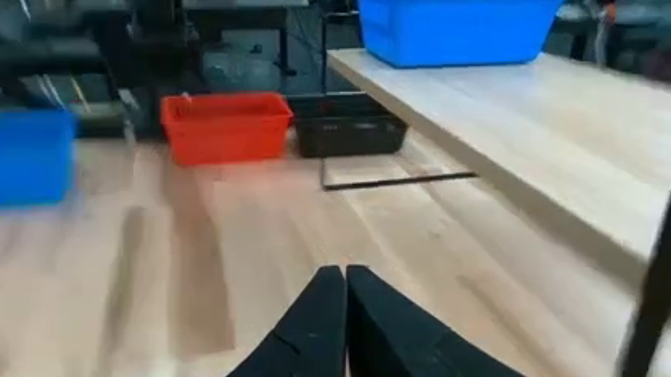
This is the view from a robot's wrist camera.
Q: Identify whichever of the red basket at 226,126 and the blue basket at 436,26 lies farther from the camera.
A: red basket
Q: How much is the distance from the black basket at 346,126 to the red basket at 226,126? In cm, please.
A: 15.1
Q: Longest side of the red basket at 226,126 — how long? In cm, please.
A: 14.6
